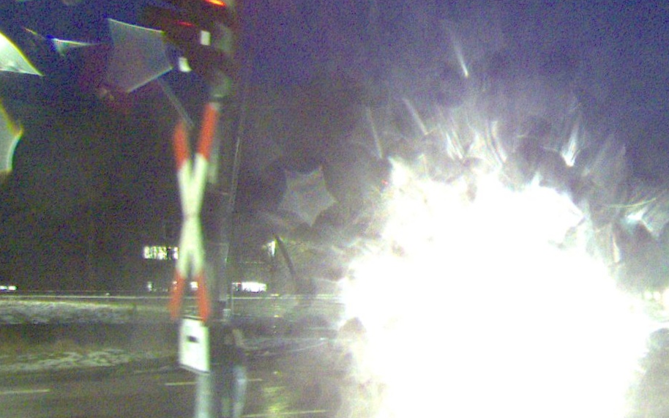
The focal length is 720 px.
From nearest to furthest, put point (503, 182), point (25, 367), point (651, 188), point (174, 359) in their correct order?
point (174, 359) < point (25, 367) < point (503, 182) < point (651, 188)

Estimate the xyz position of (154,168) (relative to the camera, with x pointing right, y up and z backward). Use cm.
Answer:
(-103, 22, -463)

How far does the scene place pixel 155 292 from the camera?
4.64 m

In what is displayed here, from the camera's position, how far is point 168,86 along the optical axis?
4647mm

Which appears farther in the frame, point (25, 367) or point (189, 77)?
point (25, 367)

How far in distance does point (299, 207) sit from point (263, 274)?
218 inches

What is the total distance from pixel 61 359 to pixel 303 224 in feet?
125

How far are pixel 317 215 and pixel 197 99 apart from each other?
164 feet

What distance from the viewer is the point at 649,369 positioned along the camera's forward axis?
12.5 m

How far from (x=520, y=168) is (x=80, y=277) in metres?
35.3

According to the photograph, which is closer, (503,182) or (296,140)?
(296,140)

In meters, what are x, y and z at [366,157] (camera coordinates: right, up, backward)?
(2.26, 3.31, -49.86)

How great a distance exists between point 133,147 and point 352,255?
177 feet

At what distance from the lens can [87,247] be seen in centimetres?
4892

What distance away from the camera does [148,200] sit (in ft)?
15.0

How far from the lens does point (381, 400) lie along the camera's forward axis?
31.3 feet

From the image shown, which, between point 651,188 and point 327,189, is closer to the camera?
point 327,189

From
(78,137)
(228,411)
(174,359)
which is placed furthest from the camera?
(78,137)

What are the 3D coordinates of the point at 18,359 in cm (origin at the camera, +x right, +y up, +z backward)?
(-500, -240, -1271)

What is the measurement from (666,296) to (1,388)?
2063 inches

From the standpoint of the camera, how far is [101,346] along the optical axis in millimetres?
14095

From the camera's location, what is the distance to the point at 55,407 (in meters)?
9.26

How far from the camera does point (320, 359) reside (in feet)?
47.1
